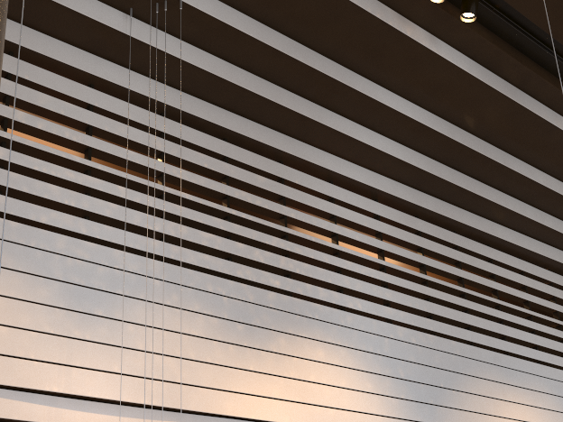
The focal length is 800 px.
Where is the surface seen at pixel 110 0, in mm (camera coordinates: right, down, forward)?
(-1175, -1438, 5734)

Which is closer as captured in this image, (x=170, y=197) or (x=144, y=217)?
(x=144, y=217)

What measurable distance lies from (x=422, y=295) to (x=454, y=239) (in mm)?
1001

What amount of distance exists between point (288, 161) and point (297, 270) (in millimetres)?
1070

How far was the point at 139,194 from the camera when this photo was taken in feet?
18.7

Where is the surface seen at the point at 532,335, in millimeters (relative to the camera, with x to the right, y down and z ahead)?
(2732, 1351, 8477)

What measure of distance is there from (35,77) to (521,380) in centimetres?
546

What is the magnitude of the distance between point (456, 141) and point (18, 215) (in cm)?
416

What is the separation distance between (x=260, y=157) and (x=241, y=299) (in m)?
1.41

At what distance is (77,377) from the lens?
4805 millimetres

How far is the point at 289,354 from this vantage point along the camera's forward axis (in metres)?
6.02

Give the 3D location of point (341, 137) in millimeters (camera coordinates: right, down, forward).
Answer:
(525, -632, 7034)

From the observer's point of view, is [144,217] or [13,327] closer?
[13,327]

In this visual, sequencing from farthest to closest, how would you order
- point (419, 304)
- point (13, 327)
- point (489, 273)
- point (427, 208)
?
point (489, 273) → point (427, 208) → point (419, 304) → point (13, 327)

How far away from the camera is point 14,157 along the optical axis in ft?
16.9

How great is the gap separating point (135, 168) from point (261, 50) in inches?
52.1

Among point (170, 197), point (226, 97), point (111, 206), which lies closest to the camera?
point (111, 206)

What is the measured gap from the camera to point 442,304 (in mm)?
7755

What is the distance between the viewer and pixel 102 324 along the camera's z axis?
5.07m

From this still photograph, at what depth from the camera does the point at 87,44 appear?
5847mm

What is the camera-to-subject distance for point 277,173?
6852 mm

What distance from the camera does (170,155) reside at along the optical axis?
616cm
